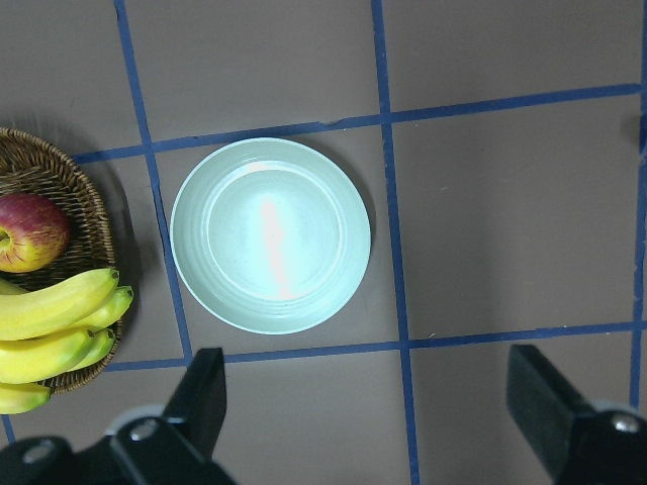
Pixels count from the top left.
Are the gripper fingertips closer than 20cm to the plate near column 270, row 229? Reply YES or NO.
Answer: NO.
